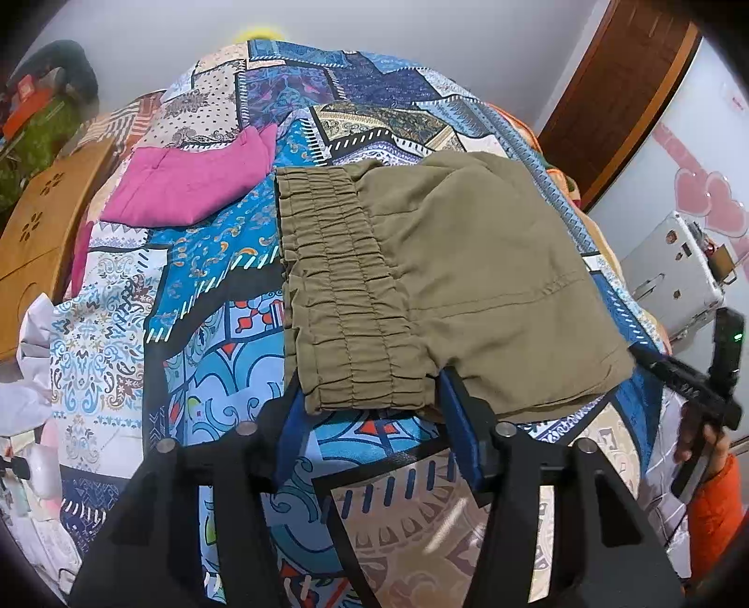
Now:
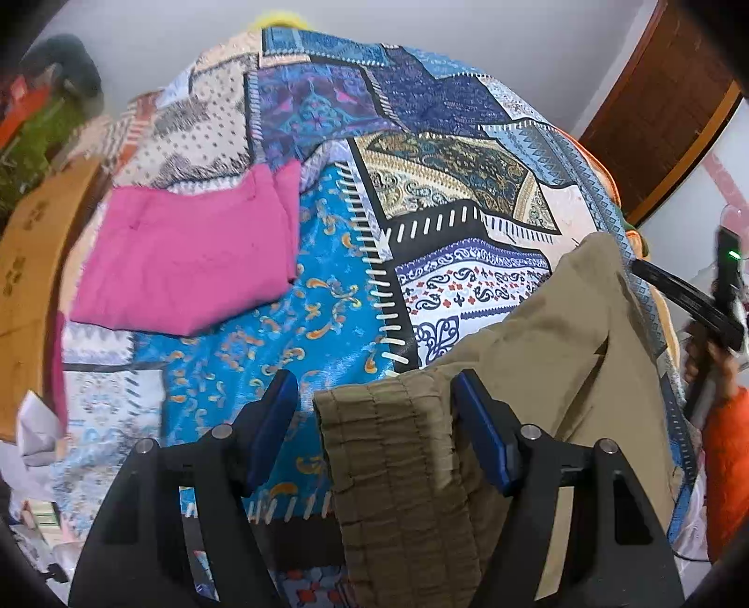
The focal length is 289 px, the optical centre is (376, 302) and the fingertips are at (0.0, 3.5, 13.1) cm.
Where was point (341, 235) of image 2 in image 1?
[301, 153]
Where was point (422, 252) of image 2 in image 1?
[350, 151]
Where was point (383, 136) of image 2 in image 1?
[332, 104]
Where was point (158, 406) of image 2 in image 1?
[161, 268]
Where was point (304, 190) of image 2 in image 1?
[279, 138]
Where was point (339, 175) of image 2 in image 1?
[302, 125]
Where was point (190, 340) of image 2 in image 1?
[193, 229]
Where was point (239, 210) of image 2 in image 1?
[234, 152]
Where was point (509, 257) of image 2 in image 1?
[414, 158]
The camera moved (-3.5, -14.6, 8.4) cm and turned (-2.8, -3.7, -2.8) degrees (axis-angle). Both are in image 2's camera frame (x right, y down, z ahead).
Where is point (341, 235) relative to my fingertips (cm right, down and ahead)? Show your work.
In image 1: (301, 153)
Lens distortion: too large to triangulate
Estimated depth ~ 21.3 cm
Right of the camera ~ -2.7 cm
Down from the camera ~ -5.1 cm
Offset = (right, down, depth) - fingertips = (-2.7, -5.1, 21.3) - (0.0, 3.5, 13.1) = (-2.7, -8.6, 8.2) cm
Between the fingers? no
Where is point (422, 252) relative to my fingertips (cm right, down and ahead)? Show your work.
In image 1: (350, 151)
Lens distortion: too large to triangulate
Estimated depth ~ 19.5 cm
Right of the camera = (x - centre x) * depth / focal length = (422 - 376) * 19.5 / 289 = 3.1 cm
Down from the camera = (y - centre y) * depth / focal length = (252 - 302) * 19.5 / 289 = -3.4 cm
Offset = (right, down, depth) - fingertips = (3.1, -3.4, 19.5) - (0.0, 3.5, 13.1) = (3.1, -6.9, 6.4) cm
Between the fingers? no
